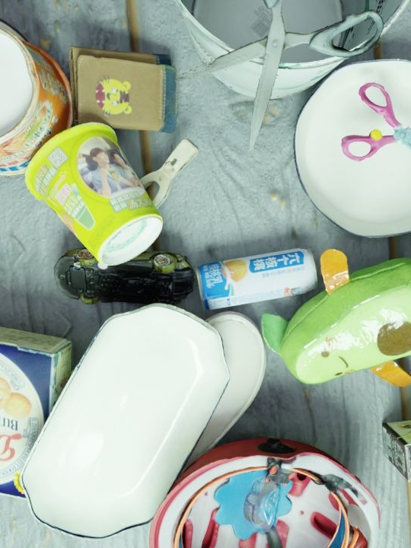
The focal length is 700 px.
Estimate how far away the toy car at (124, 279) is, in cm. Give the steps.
Edge pixels: (53, 274), (195, 281)
True span ≈ 16.2 cm
Span in pixels = √((195 − 53)² + (281 − 274)²) = 142 px
Distance = focal length × true span ÷ span in pixels = 700 × 16.2 ÷ 142 = 79.9 cm
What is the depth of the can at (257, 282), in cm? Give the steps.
Edge pixels: (199, 288), (316, 268)
True span ≈ 13.7 cm
Span in pixels = √((316 − 199)² + (288 − 268)²) = 119 px
Distance = focal length × true span ÷ span in pixels = 700 × 13.7 ÷ 119 = 80.6 cm
